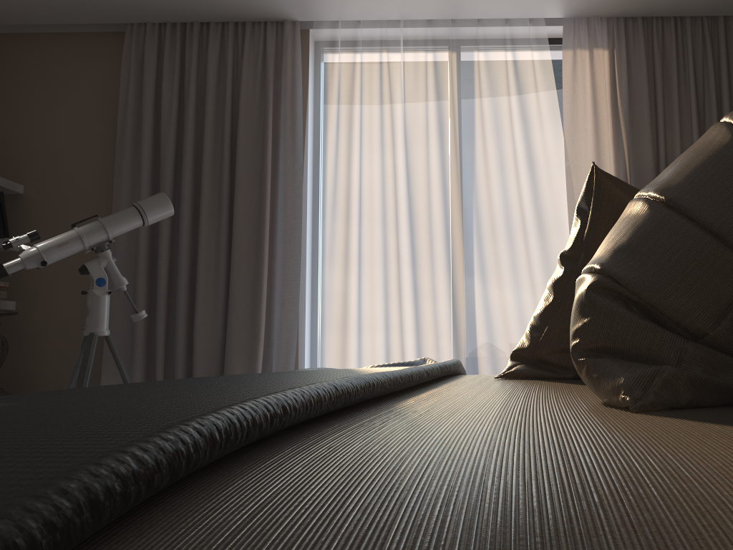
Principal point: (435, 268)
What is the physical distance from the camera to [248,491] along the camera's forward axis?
34 cm

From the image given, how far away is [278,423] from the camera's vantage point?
1.51 feet

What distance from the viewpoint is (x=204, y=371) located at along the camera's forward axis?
319 cm

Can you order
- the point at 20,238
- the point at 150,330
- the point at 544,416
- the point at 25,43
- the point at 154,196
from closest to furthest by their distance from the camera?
1. the point at 544,416
2. the point at 20,238
3. the point at 154,196
4. the point at 150,330
5. the point at 25,43

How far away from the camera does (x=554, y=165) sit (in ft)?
11.5

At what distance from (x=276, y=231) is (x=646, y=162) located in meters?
2.04

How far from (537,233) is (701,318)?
2.83 m

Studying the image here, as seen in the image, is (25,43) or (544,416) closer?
(544,416)

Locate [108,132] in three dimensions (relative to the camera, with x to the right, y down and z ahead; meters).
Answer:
(-1.86, -0.78, 3.58)

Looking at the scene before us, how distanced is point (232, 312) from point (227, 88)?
1245 millimetres

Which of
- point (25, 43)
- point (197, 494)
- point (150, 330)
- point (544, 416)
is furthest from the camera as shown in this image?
point (25, 43)

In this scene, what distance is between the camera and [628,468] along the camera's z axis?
0.36 meters

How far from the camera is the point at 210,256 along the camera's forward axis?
333 cm

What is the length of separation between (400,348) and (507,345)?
0.57 m

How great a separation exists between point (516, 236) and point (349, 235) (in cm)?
91

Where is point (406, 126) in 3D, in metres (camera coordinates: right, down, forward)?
(-0.16, -0.79, 3.48)

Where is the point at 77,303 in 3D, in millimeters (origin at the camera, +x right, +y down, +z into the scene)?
(-1972, 190, 3468)

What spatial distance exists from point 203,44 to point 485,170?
175 centimetres

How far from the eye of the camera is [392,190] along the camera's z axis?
3426 millimetres

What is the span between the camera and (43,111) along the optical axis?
3600 millimetres

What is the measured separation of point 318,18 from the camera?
11.6ft

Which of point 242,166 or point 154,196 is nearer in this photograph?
point 154,196

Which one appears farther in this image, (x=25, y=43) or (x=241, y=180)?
(x=25, y=43)
